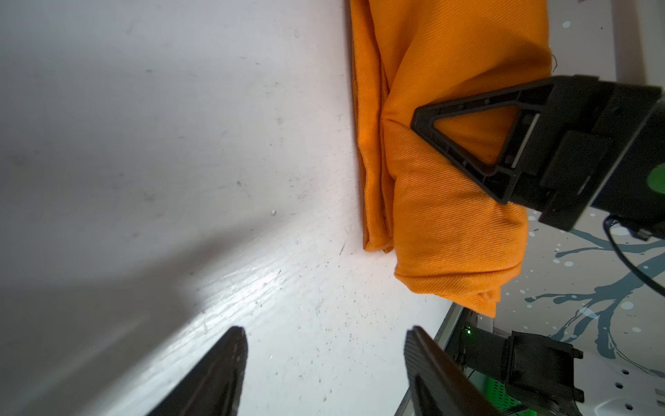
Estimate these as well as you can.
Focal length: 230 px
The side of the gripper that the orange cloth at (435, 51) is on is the right.
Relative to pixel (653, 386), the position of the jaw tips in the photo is higher.
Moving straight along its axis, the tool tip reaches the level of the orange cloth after 0.10 m.
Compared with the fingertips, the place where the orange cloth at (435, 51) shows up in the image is higher.
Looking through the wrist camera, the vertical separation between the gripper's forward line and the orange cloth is 0.10 m up.
